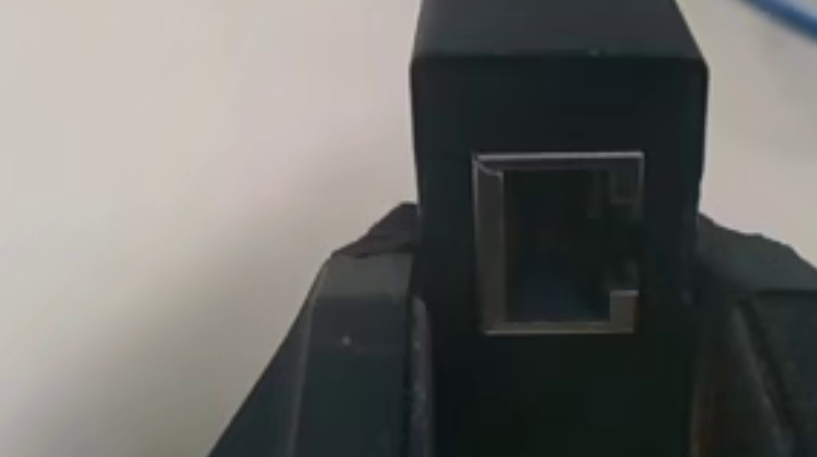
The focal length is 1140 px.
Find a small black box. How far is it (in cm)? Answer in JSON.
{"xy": [556, 234], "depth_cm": 7.5}
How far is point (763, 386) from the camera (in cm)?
7.0
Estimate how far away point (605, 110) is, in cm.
7.4
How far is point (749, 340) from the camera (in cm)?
7.5
